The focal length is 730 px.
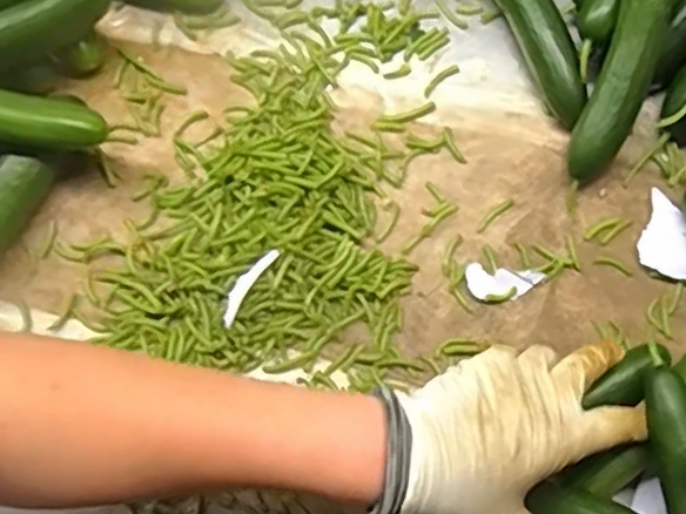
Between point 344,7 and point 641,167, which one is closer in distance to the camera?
point 641,167

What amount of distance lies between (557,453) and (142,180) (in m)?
0.326

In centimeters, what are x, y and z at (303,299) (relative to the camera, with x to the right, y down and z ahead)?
(-2.3, 2.8, 46.4)

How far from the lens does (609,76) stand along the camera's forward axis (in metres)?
0.434

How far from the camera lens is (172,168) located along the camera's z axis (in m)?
0.517

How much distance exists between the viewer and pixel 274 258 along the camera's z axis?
46.6 cm

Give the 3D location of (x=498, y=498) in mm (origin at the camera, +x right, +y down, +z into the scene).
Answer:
(77, 120, 345)

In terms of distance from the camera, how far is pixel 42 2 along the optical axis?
0.500m

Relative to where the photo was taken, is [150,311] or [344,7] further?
[344,7]

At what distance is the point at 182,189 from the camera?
1.668ft

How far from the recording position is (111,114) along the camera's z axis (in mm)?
530

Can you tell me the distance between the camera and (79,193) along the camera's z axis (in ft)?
1.717

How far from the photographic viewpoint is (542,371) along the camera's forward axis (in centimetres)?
37.8

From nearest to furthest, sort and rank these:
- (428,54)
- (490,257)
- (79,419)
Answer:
(79,419) → (490,257) → (428,54)

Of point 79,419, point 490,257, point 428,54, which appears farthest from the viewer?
point 428,54

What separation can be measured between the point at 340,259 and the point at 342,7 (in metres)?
0.184

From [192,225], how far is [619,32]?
292mm

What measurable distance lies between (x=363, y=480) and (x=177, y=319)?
193 mm

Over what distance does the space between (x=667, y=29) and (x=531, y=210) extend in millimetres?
137

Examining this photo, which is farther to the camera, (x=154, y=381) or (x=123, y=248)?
(x=123, y=248)

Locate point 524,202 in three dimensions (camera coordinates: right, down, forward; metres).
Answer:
(0.119, -0.036, 0.470)

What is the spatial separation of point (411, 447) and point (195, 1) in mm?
360

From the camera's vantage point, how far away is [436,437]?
13.58 inches
